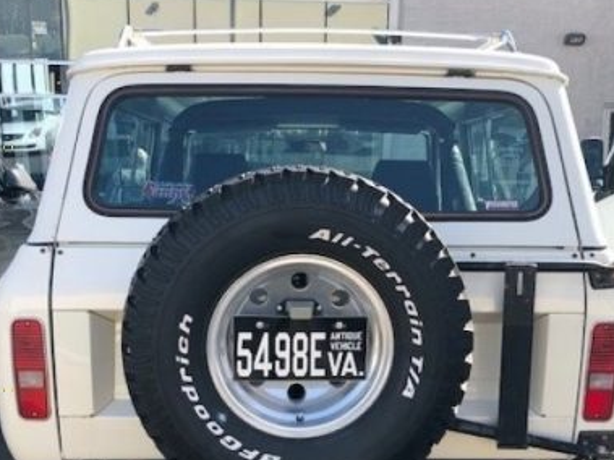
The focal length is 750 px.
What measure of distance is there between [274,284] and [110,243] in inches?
21.4

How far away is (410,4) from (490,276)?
1133 cm

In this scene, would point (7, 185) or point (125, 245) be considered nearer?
point (125, 245)

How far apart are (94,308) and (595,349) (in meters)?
1.52

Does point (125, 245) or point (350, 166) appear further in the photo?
point (350, 166)

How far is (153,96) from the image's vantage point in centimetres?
249

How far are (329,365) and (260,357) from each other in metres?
0.21

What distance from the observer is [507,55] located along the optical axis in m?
2.50

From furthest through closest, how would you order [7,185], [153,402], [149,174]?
1. [7,185]
2. [149,174]
3. [153,402]

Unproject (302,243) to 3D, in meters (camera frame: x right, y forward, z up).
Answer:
(-0.01, 2.06, -0.04)

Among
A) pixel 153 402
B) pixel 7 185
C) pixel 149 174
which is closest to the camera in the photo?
pixel 153 402

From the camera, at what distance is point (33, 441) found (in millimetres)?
2252

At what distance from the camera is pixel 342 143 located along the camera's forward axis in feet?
9.22

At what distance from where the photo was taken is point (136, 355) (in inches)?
79.6

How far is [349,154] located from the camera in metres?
2.85

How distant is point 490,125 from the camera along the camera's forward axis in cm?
267

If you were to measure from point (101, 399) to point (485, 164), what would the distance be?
5.06 ft

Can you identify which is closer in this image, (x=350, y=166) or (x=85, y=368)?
(x=85, y=368)

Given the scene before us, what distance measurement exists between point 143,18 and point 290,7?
8.79 feet

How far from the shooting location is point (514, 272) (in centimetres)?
223

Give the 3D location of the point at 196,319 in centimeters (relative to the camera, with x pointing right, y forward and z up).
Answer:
(-30, 204, -25)

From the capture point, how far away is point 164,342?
6.63 feet

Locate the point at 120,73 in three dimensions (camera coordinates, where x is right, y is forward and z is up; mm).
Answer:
(-595, 2477, 494)
